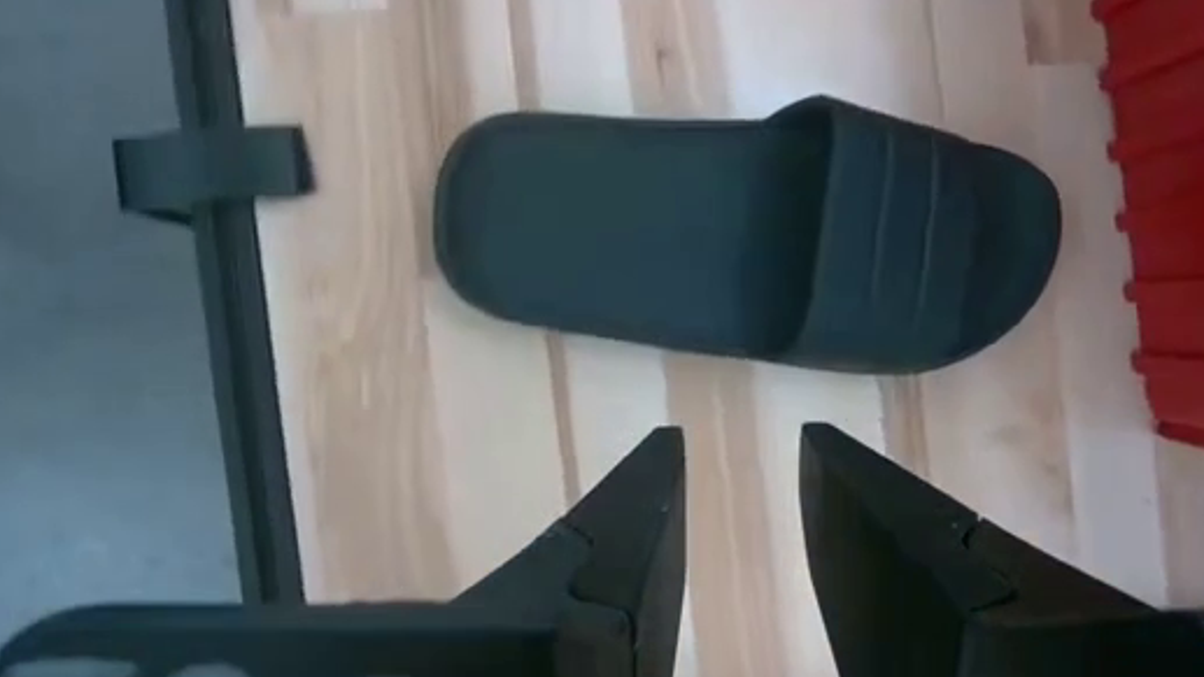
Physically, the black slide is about 237mm in length.
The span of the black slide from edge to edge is 87mm.
